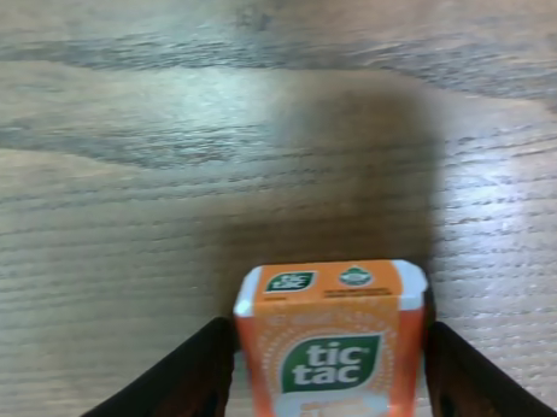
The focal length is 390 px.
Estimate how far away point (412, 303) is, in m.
0.08
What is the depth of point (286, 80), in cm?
7.6
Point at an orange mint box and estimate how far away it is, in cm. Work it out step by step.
Pixel: (327, 315)
Edge pixels: (241, 338), (421, 338)
Apparent span = 421 - 241 = 180 px
Actual span ~ 3.7 cm
Distance from the camera = focal length * actual span / apparent span = 390 * 3.7 / 180 = 8.0 cm
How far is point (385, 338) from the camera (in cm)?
7.8
